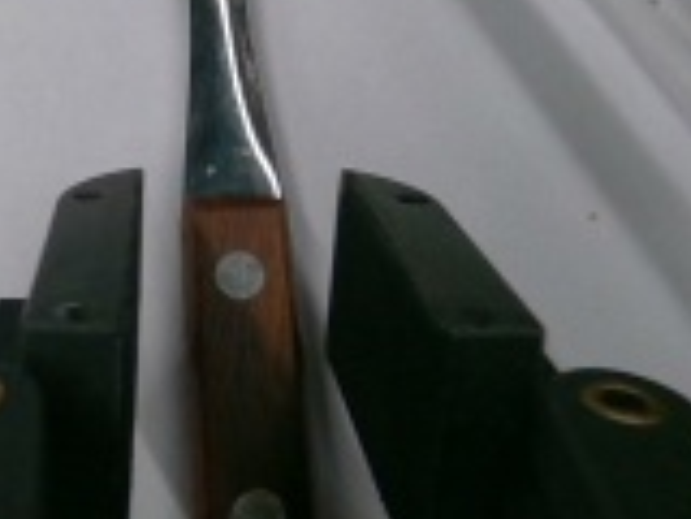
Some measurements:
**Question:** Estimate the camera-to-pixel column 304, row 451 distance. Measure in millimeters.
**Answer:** 88 millimetres.

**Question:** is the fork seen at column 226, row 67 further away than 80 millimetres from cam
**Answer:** Yes.

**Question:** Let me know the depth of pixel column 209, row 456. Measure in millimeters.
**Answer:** 87 millimetres.

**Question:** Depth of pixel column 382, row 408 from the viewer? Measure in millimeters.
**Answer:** 84 millimetres.

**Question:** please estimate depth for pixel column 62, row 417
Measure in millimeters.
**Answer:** 68 millimetres.

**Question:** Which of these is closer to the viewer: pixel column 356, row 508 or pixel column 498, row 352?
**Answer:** Pixel column 498, row 352.

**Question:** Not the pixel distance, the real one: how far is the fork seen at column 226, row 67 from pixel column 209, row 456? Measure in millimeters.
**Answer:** 58 millimetres.

